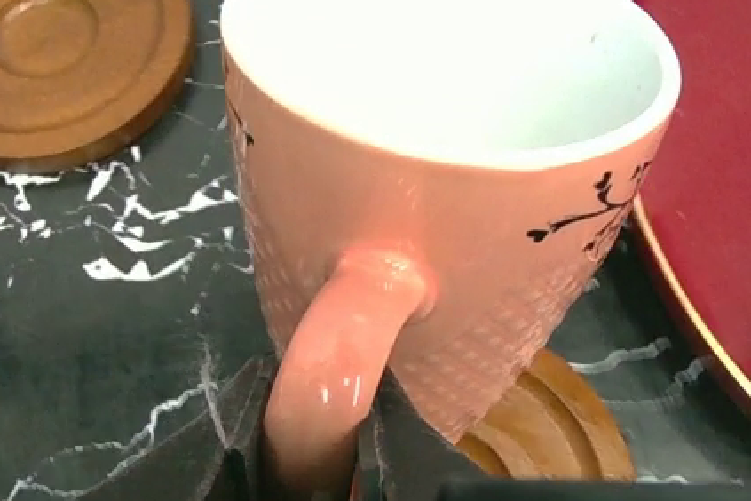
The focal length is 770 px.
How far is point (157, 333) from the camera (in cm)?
24.8
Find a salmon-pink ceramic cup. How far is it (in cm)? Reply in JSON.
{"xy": [451, 185], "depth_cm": 11.0}
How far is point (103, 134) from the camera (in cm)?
26.2
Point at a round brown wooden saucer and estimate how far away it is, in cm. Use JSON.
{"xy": [540, 437], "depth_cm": 22.7}
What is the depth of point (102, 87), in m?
0.270
